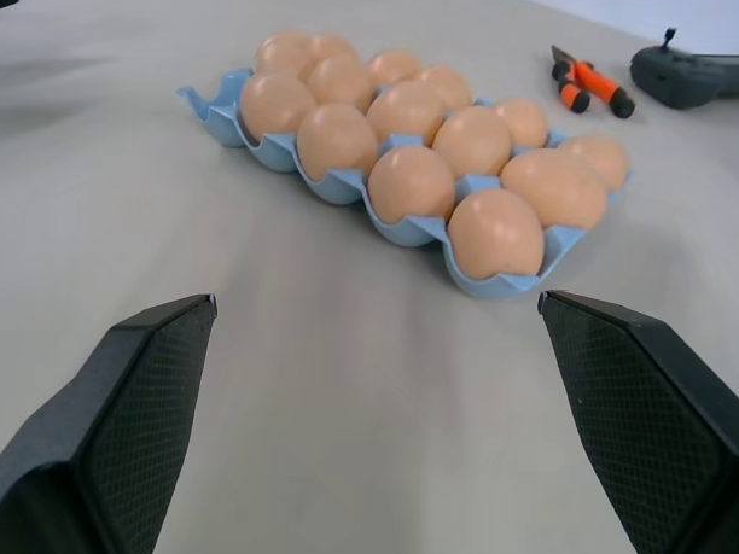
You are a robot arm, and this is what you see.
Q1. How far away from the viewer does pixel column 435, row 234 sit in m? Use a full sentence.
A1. In camera coordinates, pixel column 435, row 234 has a depth of 0.211m.

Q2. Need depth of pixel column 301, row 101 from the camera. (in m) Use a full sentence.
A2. The depth of pixel column 301, row 101 is 0.262m.

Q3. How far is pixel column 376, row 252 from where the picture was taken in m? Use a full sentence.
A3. Seen from the camera, pixel column 376, row 252 lies at a depth of 0.248m.

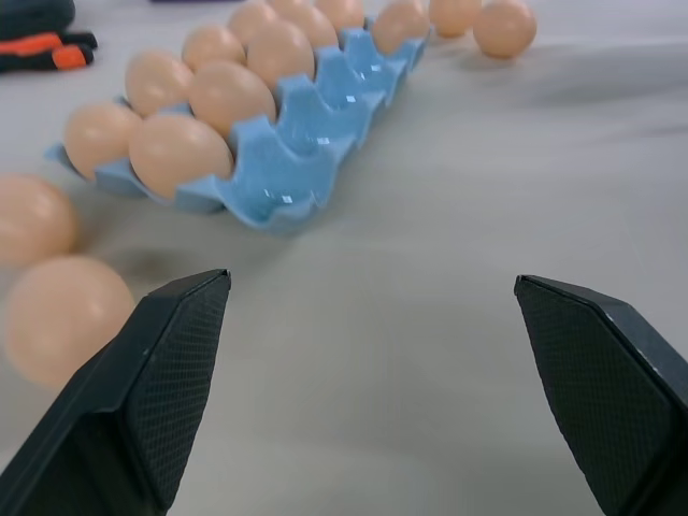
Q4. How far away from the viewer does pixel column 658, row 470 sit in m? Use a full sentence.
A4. In camera coordinates, pixel column 658, row 470 has a depth of 0.059m.

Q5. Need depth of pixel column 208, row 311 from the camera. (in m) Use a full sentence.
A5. The depth of pixel column 208, row 311 is 0.087m.

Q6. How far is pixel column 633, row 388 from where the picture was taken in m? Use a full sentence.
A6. Seen from the camera, pixel column 633, row 388 lies at a depth of 0.063m.

